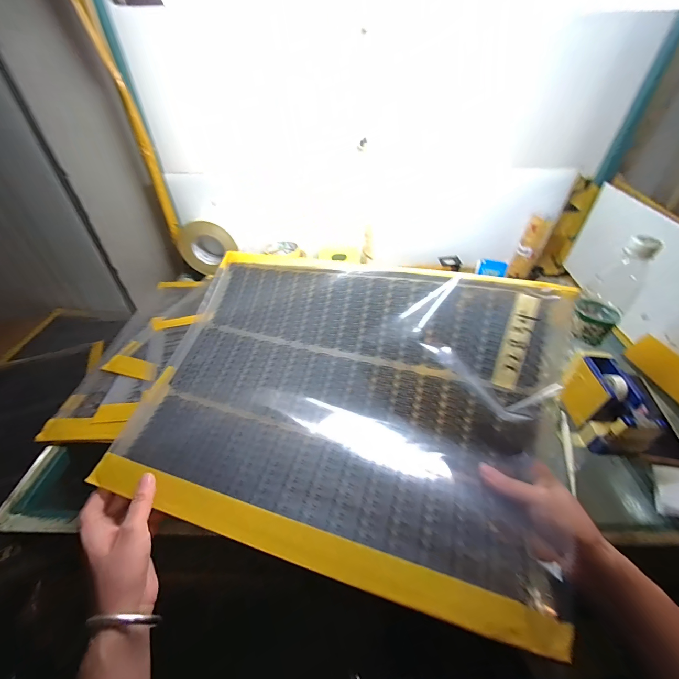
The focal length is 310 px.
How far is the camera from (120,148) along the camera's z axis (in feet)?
2.322

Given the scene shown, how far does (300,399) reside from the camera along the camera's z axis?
15.48 inches

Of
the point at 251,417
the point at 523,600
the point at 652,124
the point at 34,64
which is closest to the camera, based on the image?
the point at 523,600

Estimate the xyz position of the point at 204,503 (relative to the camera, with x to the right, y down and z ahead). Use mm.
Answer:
(-142, 173, 317)

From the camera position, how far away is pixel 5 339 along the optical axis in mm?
942

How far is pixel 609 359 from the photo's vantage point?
0.454 m

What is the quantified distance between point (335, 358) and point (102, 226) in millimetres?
828

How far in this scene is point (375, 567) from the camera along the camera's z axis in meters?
0.271

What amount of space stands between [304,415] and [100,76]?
2.631 ft

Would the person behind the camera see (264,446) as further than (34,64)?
No

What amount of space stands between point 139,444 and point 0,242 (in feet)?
3.356

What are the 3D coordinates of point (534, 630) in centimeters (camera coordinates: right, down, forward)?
(15.0, 22.5, 23.6)

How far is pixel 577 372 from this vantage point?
1.525 feet

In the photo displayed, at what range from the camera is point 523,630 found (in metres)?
0.238

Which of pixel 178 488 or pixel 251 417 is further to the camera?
pixel 251 417

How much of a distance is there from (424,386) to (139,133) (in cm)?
74.3

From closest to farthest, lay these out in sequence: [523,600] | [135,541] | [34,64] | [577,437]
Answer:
[523,600] → [135,541] → [577,437] → [34,64]

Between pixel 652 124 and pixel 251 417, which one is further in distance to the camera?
pixel 652 124

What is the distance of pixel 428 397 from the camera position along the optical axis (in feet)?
1.191

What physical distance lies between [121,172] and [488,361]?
0.898 m

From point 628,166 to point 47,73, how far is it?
4.592 feet

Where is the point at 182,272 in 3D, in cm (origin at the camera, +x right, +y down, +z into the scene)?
(-44.2, -18.8, 85.9)

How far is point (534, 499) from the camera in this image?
11.37 inches
